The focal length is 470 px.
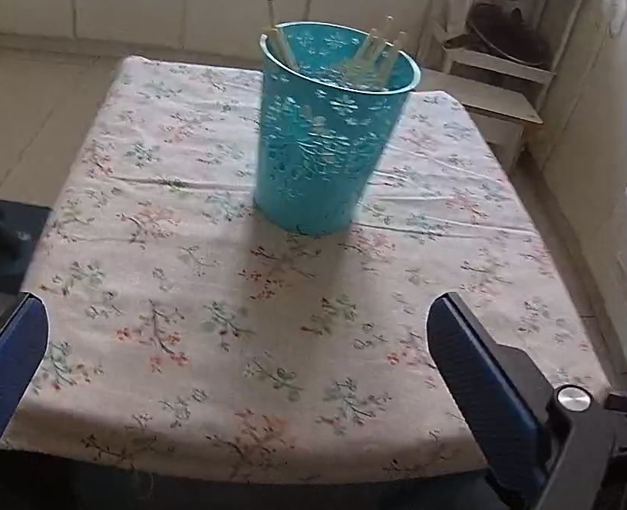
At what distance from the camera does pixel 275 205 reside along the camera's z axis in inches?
16.79

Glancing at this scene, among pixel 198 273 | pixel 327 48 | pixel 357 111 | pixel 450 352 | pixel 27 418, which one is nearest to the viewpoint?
pixel 450 352

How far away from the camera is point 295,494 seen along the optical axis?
67.1 cm

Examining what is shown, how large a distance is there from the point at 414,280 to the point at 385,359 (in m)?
0.095

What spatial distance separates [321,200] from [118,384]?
0.733 feet

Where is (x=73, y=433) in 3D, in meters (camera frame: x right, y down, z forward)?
(-0.149, 0.125, 0.268)

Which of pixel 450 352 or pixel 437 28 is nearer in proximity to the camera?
pixel 450 352

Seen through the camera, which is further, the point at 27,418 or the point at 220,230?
the point at 220,230

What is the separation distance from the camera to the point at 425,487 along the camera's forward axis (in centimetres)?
64.0

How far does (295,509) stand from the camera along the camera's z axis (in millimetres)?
653

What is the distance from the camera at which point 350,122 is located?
34.3 cm

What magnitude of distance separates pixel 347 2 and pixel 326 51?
1.013 metres

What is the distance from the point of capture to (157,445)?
280mm

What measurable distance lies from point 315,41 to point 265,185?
0.474 feet

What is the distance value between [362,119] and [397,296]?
160 mm

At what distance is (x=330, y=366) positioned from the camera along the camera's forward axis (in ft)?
1.157

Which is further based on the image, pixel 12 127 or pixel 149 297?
pixel 12 127

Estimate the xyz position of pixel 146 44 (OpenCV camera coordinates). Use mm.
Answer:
(-527, -670, 1342)

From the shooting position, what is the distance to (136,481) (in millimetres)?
621

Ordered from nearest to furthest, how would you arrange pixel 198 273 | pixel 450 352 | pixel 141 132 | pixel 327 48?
1. pixel 450 352
2. pixel 198 273
3. pixel 327 48
4. pixel 141 132

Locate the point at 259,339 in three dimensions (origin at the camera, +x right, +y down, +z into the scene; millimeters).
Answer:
(-39, 65, 354)

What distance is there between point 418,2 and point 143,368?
4.391 ft

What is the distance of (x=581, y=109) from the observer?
111.9cm
